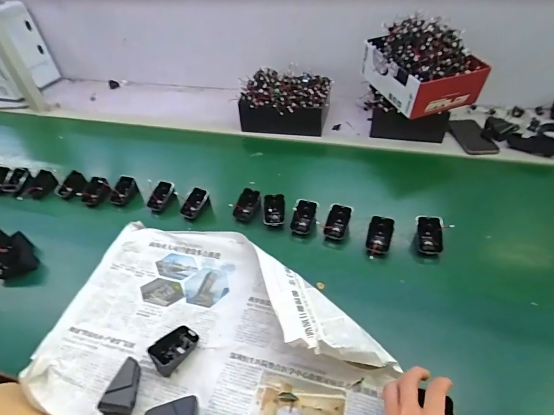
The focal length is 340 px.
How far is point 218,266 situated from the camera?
0.615 m

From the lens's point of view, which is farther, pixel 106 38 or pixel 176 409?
pixel 106 38

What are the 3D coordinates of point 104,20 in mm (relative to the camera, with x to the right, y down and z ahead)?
(-631, -683, 1231)

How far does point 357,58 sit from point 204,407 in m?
0.865

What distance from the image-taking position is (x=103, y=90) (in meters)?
1.279

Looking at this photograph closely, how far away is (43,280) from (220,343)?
41.1 centimetres

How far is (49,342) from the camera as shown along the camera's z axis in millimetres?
534

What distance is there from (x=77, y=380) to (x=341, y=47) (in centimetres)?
93.6

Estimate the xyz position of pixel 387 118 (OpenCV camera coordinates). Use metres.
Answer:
(0.277, -0.223, 0.845)

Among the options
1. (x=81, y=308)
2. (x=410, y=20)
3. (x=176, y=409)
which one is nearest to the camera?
(x=176, y=409)

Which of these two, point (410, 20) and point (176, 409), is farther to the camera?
point (410, 20)

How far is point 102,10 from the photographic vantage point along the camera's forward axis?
3.956 feet

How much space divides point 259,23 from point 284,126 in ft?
1.269

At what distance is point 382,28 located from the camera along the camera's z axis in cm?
82.5

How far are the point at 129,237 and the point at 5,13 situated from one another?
1074 mm

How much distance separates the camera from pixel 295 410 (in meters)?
0.435

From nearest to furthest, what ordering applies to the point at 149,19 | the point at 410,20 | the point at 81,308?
the point at 81,308 < the point at 410,20 < the point at 149,19

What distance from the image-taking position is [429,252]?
1.956 feet

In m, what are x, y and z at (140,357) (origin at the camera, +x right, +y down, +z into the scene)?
(-0.204, 0.225, 0.503)

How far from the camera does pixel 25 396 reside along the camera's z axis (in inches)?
17.15

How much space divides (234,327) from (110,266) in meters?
0.265

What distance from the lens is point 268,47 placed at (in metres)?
1.086
